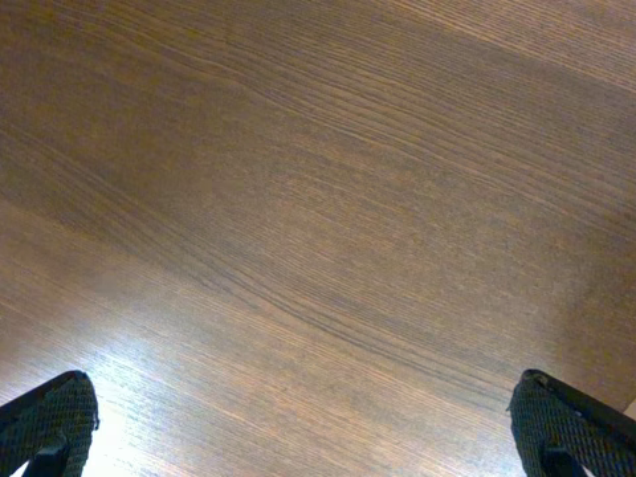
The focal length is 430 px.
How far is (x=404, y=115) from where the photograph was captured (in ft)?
1.153

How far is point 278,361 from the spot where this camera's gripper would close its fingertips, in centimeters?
29.5

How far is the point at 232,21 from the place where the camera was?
36.4cm

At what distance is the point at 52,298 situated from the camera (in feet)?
1.325

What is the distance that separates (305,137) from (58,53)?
0.243m

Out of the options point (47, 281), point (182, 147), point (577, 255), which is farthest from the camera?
point (47, 281)

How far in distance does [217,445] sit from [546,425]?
37.1cm

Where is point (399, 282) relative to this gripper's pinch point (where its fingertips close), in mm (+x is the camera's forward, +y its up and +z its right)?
(265, -3, 70)

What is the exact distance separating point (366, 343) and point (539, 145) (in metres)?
0.212

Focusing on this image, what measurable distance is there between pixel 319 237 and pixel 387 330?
0.097m

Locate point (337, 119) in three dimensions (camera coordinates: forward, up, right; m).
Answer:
(0.358, 0.099, 0.016)

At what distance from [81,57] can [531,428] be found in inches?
17.42

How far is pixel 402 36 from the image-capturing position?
34.8cm

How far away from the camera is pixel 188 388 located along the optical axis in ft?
1.286

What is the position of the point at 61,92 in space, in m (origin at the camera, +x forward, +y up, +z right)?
(0.388, 0.135, -0.236)

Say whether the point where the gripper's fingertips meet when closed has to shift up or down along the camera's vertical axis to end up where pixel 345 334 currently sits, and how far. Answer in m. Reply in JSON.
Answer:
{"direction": "down", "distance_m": 0.048}

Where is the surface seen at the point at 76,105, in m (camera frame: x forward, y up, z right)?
(0.387, 0.122, -0.222)

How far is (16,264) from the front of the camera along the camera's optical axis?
0.406m

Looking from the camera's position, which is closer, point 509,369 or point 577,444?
point 577,444

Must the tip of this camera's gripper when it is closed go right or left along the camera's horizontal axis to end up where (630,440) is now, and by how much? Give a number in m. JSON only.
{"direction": "right", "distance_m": 0.049}

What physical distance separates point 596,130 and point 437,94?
0.407 ft

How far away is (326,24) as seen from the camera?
1.164ft

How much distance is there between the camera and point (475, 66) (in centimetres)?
34.2

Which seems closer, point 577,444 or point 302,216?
point 577,444

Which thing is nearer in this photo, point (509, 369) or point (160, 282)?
point (509, 369)

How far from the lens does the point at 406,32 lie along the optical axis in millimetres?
347

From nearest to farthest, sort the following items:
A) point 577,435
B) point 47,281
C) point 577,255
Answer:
point 577,435 → point 577,255 → point 47,281
